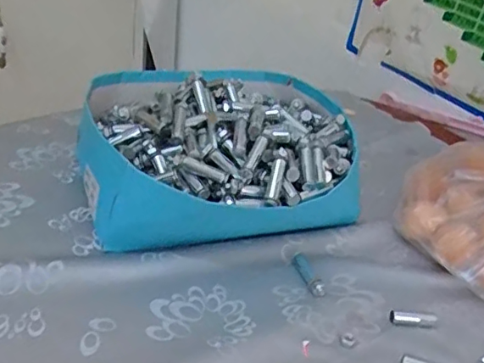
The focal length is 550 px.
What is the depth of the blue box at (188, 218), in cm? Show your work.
Edge pixels: (78, 167), (355, 134)
Real size: about 30.0 cm
Size in pixels = sqrt((355 - 78)^2 + (167 - 134)^2) = 279 px
Distance = focal length * real size / size in pixels = 550 * 30.0 / 279 = 59.1 cm
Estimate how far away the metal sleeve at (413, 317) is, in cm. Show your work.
Edge pixels: (388, 316), (437, 321)
Real size: about 4.3 cm
Size in pixels = sqrt((437 - 388)^2 + (321 - 316)^2) = 49 px
Distance = focal length * real size / size in pixels = 550 * 4.3 / 49 = 48.3 cm
